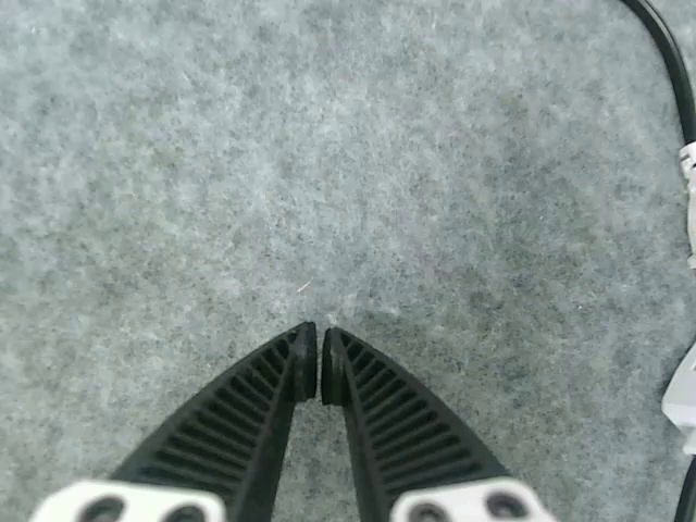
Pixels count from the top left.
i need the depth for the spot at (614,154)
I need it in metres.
0.153

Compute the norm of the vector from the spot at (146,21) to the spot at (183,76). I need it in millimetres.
17

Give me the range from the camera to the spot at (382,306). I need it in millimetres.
137

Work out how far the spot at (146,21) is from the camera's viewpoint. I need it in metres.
0.128

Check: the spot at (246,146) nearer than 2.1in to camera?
no

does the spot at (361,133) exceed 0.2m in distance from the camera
no

